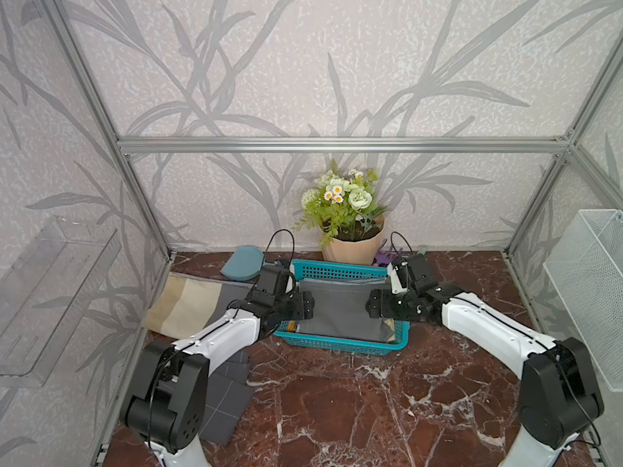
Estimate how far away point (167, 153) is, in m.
1.00
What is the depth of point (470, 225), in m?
1.21
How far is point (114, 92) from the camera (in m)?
0.87
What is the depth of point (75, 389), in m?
0.83
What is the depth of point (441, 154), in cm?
102.0
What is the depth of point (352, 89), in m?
0.88
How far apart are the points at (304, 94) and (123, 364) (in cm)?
87.3
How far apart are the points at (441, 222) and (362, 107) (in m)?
0.48
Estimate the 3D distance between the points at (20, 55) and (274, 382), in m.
0.86
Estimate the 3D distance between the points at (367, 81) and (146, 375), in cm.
79.0
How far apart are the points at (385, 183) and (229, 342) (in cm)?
72.6
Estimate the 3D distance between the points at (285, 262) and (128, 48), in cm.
58.5
